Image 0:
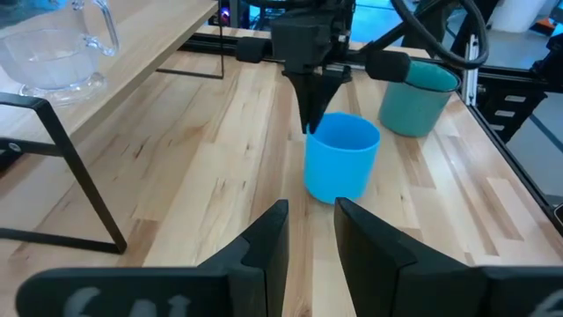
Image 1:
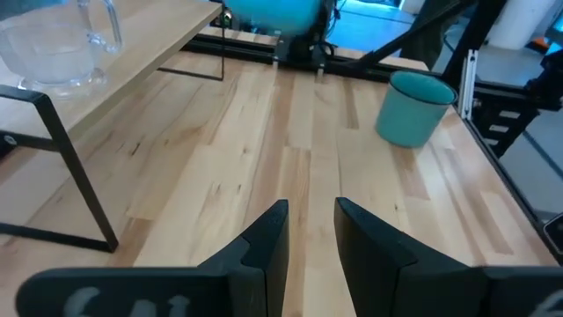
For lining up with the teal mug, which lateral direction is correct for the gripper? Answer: right
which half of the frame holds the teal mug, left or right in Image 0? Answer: right
